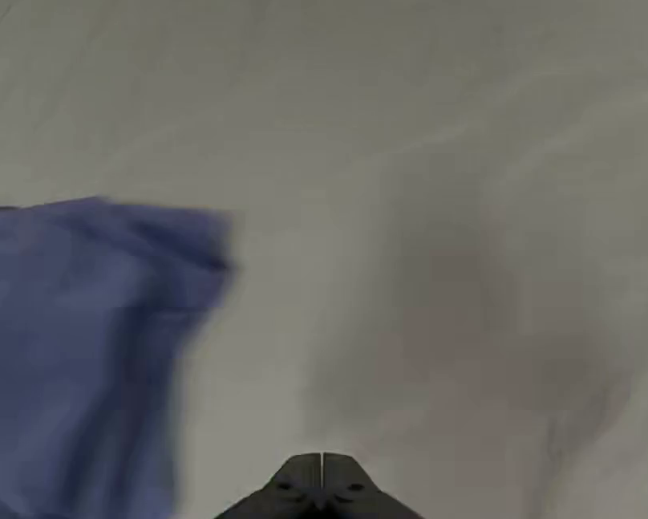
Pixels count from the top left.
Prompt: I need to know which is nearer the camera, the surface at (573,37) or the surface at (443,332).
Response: It's the surface at (443,332).

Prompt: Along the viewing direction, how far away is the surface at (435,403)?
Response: Somewhere near 175 mm.

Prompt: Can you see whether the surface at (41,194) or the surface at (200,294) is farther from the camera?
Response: The surface at (41,194) sits farther back.

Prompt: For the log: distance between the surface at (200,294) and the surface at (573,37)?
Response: Estimated: 290 mm.

